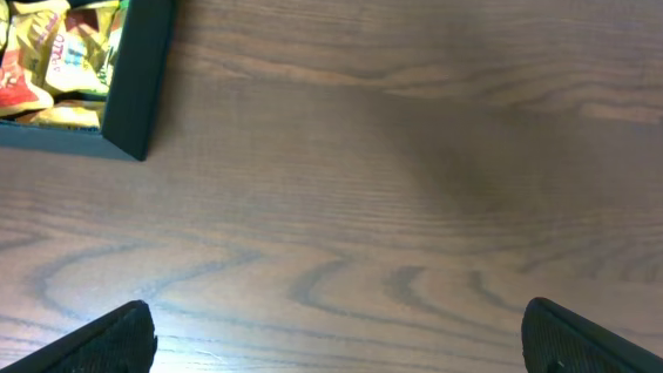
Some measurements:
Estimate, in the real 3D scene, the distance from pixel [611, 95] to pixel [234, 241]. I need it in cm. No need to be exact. approx. 45 cm
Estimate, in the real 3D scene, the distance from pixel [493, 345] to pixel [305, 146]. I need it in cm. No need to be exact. approx. 27 cm
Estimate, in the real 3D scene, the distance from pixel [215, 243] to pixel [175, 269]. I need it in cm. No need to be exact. approx. 4 cm
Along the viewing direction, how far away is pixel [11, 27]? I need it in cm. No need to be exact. approx. 36 cm
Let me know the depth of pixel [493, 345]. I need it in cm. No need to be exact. approx. 36 cm
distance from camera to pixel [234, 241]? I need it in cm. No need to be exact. approx. 36 cm
